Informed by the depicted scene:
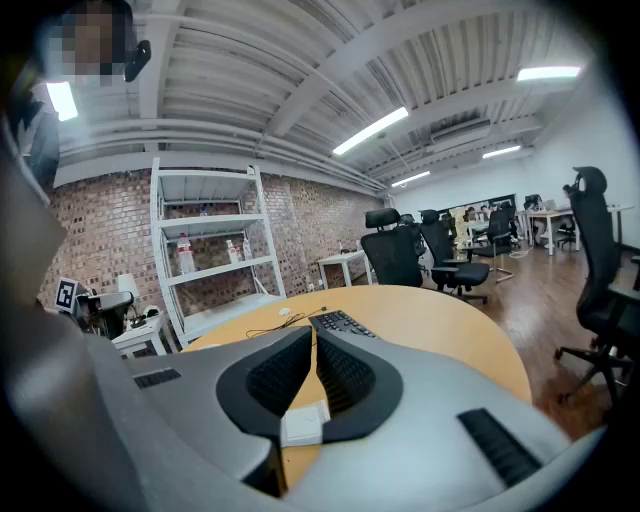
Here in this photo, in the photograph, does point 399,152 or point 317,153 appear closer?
point 317,153

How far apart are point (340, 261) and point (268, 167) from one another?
1880 millimetres

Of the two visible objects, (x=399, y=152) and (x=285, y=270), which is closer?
(x=285, y=270)

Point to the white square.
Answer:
[303, 425]

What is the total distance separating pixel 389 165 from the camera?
3.405 meters

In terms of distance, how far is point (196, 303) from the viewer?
135.7 cm

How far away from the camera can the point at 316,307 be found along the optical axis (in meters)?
0.665

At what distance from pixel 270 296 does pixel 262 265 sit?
582 millimetres

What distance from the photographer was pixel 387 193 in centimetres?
451.0

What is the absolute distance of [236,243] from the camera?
5.740 feet

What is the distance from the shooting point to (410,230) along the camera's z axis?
4.085 ft

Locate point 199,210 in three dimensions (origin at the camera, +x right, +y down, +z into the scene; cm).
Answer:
(-136.6, -51.1, 145.8)

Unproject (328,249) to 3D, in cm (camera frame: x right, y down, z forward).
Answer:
(20.9, -9.8, 289.8)

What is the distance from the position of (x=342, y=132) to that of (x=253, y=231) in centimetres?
230.4

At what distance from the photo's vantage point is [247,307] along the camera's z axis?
1.277 m

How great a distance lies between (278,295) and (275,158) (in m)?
2.186

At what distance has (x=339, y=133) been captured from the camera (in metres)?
2.276

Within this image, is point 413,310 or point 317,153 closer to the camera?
point 413,310
